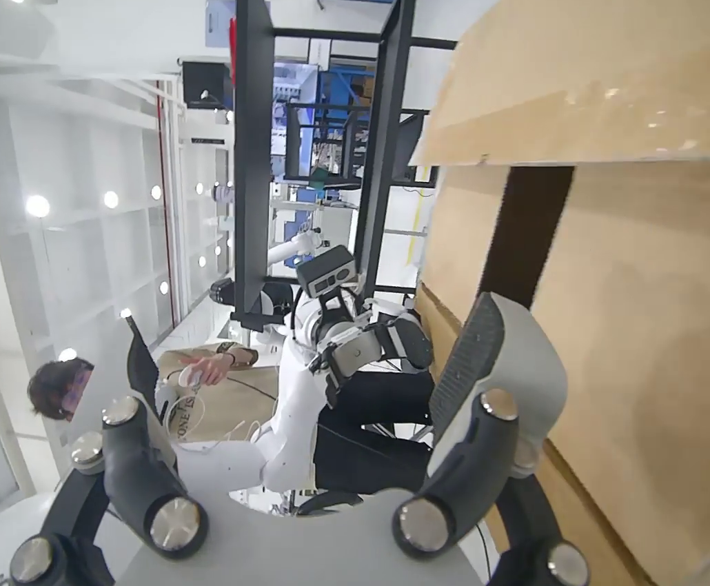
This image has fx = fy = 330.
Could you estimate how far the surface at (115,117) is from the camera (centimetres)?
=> Roughly 382.8 cm.
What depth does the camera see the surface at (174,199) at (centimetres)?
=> It's roughly 476.8 cm from the lens.
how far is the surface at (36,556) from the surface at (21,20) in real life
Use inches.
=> ~177.0 in
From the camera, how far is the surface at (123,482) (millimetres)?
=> About 62 mm.
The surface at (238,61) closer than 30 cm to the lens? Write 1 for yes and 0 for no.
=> 0
